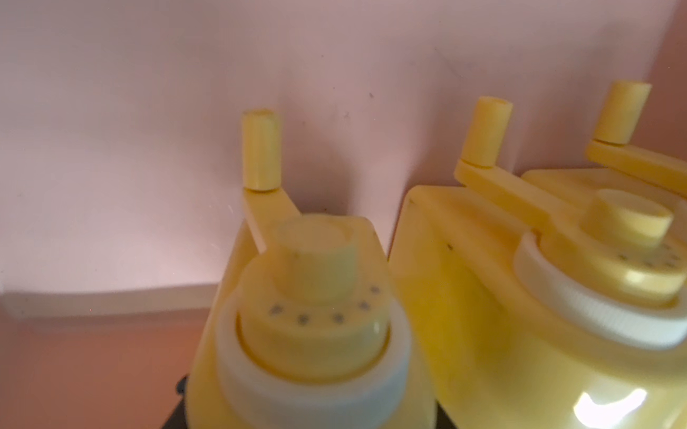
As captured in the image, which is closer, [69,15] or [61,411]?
[69,15]

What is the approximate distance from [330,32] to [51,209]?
4.47 inches

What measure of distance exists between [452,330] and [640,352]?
4.2cm

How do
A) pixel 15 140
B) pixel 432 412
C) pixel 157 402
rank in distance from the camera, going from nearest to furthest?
pixel 432 412 < pixel 15 140 < pixel 157 402

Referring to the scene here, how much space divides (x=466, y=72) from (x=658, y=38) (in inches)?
3.04

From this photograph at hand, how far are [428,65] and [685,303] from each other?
90mm

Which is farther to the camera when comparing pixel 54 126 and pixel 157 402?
pixel 157 402

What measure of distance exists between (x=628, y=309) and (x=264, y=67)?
0.111 metres

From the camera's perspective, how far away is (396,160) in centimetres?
14.0

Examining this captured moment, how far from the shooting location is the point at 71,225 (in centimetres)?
12.1

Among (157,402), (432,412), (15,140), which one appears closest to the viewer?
(432,412)

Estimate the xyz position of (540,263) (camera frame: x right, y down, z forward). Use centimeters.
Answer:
(4.6, 1.0, 8.9)

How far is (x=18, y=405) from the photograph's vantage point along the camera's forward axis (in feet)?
0.388

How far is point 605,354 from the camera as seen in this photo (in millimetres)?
82

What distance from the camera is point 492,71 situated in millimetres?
132

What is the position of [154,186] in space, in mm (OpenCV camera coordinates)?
(-69, -10, 122)

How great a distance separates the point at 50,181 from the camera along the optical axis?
112 mm

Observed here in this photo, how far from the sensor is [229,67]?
4.31 inches

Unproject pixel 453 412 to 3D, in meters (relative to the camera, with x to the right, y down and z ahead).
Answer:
(0.024, 0.041, 0.086)

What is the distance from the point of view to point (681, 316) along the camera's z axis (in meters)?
0.083

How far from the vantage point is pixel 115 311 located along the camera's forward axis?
142 millimetres

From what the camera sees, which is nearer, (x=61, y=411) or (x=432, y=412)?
(x=432, y=412)

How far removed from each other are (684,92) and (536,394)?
0.406 feet
